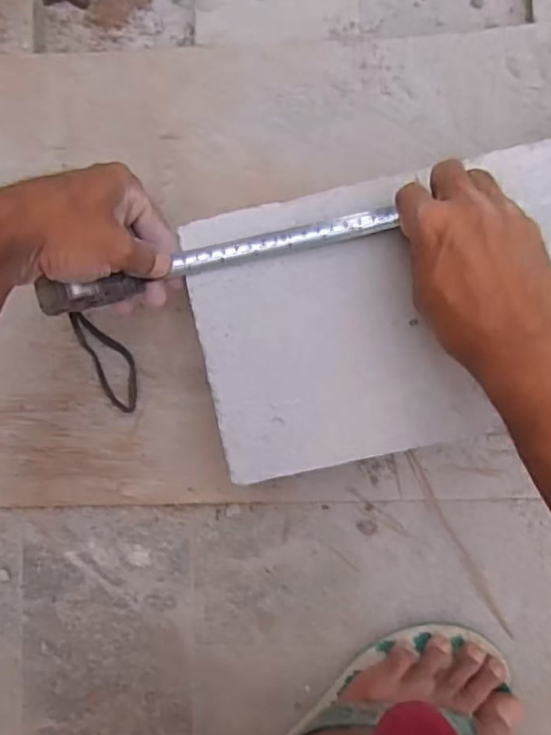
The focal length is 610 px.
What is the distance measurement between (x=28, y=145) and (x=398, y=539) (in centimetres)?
46.2

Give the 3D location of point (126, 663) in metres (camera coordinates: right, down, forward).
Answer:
(-0.126, 0.250, 0.501)

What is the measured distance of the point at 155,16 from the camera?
1.877 feet

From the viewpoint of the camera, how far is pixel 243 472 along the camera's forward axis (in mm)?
433

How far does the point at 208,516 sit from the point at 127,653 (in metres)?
0.13

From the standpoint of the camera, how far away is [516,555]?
49.6 cm

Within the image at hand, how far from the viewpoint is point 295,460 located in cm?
43.3

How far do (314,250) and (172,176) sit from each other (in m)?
0.17

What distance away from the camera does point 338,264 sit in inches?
17.23

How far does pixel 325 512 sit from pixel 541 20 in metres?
0.44

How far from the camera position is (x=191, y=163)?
1.747ft

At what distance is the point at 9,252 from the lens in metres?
0.34

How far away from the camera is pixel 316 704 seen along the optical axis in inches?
19.14

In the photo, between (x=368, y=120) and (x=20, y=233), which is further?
(x=368, y=120)

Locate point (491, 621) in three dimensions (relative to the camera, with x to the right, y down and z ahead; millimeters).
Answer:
(172, 204, 491)

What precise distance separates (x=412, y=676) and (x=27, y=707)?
1.051ft

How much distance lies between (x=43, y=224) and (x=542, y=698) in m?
0.51

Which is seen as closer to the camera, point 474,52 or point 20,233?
point 20,233

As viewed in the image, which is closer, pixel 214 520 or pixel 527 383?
pixel 527 383

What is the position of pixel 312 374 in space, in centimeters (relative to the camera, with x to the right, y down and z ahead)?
(2.6, 0.6, 43.8)

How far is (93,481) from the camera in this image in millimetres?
506
